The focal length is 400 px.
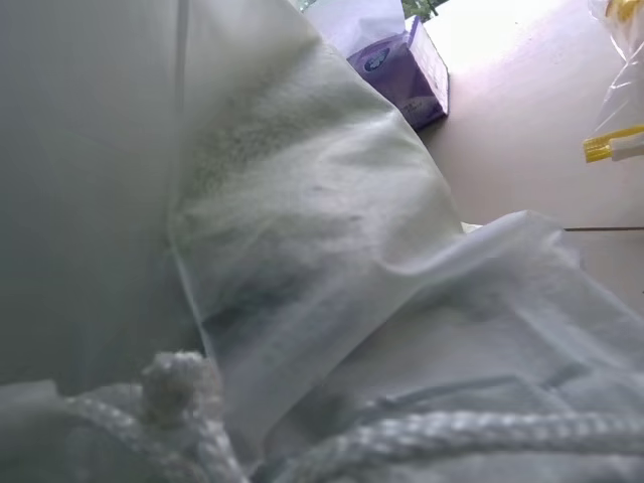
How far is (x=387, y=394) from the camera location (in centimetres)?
6.8

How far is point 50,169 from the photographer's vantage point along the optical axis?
0.075 m

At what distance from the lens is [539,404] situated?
62mm

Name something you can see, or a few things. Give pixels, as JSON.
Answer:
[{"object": "towel", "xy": [302, 192]}, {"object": "knotted cord", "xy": [177, 378]}]

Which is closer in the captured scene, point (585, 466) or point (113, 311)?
point (585, 466)

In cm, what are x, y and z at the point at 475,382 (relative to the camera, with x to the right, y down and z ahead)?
(2.6, 2.4, 6.6)

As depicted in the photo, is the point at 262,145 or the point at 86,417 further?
the point at 262,145

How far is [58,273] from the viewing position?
0.247ft

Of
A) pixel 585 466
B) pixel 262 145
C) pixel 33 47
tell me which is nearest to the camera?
pixel 585 466

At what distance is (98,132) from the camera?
0.263 feet

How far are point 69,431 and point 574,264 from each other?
106 millimetres

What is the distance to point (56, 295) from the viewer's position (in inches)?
2.96

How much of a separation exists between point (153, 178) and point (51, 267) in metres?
0.027

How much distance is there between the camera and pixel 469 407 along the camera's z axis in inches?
2.49

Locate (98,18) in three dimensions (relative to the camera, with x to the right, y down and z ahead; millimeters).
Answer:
(-45, -46, 82)

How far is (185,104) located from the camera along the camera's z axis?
92 mm

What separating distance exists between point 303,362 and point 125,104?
0.212ft

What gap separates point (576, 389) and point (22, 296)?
3.79 inches
